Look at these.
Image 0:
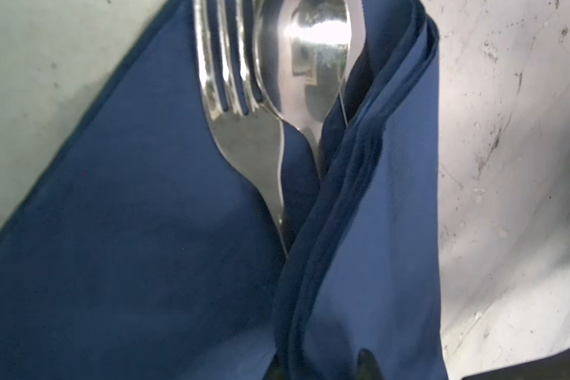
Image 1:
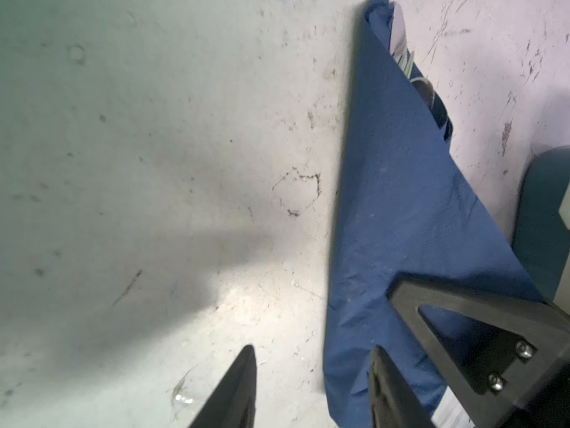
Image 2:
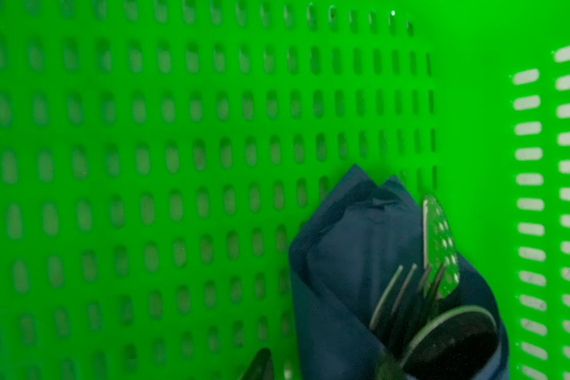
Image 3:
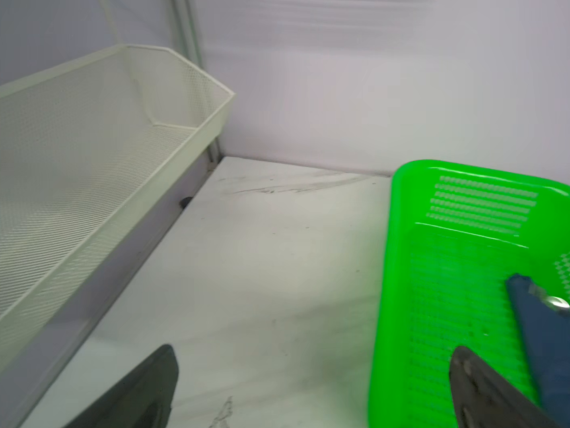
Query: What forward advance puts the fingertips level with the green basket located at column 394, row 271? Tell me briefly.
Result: Something like 5.7 inches.
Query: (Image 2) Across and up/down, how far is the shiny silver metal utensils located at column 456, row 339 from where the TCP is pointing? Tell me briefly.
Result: Approximately 1.5 inches right and 0.1 inches up.
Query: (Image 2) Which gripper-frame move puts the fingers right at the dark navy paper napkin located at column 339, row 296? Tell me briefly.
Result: You'd move 0.2 inches right, 0.5 inches up and 0.5 inches forward.
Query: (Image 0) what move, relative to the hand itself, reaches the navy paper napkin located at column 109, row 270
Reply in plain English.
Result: To get to the navy paper napkin located at column 109, row 270: 2.2 inches left, 1.1 inches up and 0.3 inches forward.
